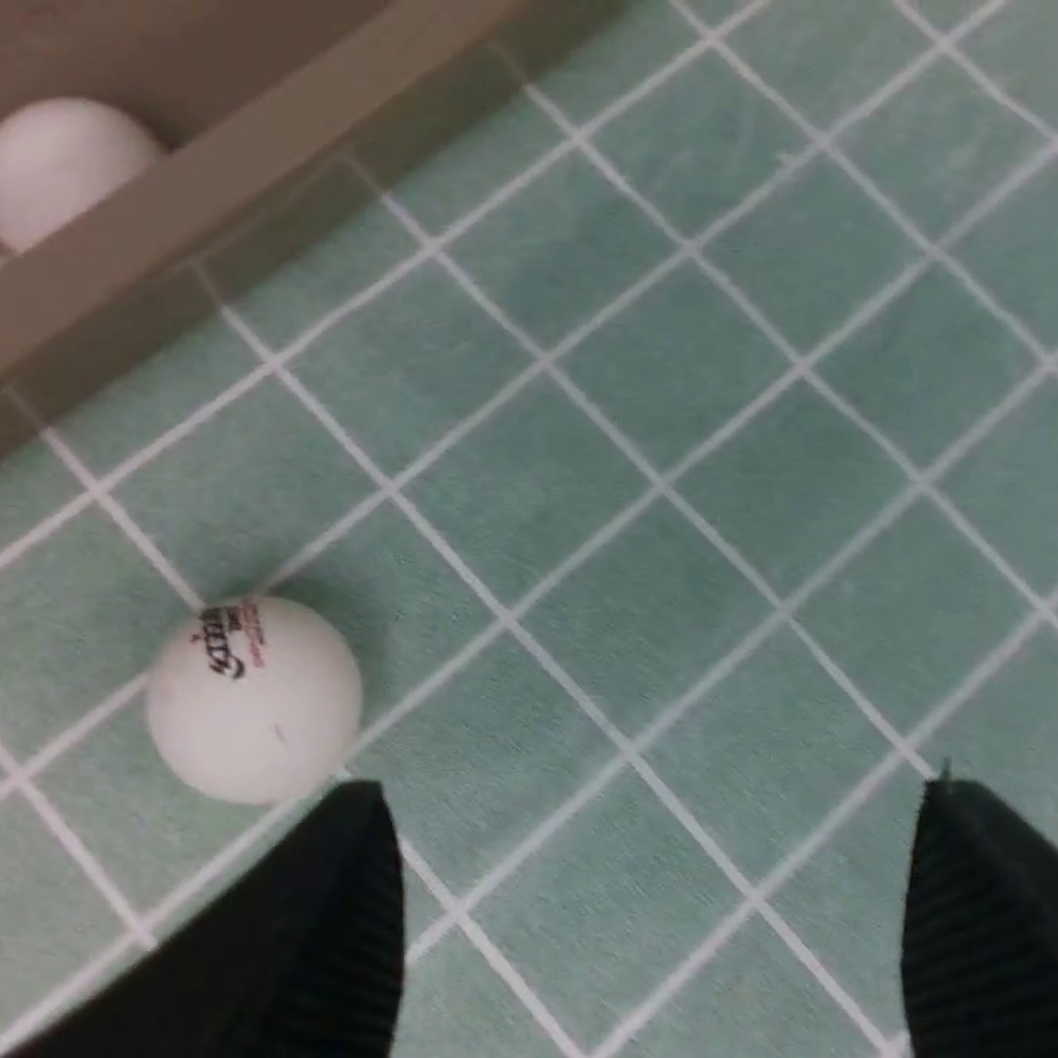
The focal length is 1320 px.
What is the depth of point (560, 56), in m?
0.31
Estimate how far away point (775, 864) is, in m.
0.27
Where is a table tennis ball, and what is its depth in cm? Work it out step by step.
Location: (252, 692)
Endpoints: (146, 700), (360, 700)
Span in pixels = 360 - 146 = 214 px
Real span ≈ 3.8 cm
Distance from the camera = focal length · real span / span in pixels = 1320 · 3.8 / 214 = 23.4 cm
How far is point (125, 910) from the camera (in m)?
0.26
